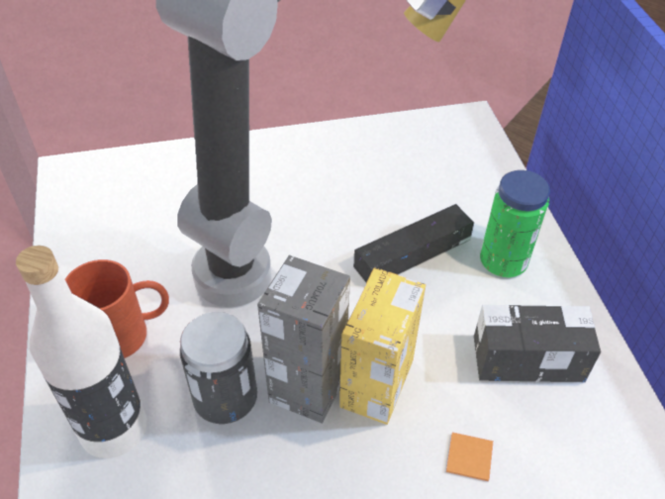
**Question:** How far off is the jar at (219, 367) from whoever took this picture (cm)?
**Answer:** That's 76.1 centimeters.

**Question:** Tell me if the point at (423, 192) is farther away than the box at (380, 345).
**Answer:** Yes.

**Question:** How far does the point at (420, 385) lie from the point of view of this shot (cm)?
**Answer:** 88.6 centimeters from the camera.

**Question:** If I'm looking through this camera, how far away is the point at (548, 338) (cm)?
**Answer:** The point at (548, 338) sits about 84.8 centimeters away.

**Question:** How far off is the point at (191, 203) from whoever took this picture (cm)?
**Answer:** It's about 88.7 centimeters away.

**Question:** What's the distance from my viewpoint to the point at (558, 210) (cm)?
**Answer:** 132.2 centimeters.

